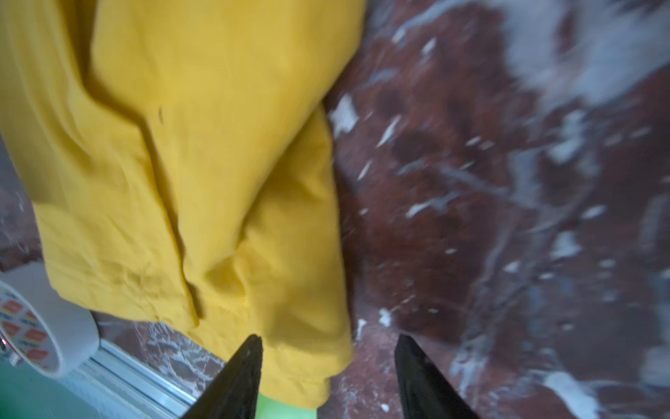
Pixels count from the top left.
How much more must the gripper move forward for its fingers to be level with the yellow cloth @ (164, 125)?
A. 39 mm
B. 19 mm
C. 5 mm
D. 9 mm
A
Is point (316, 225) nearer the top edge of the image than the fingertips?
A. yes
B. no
A
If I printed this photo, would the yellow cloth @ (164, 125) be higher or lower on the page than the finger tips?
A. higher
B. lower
A
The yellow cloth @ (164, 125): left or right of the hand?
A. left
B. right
A
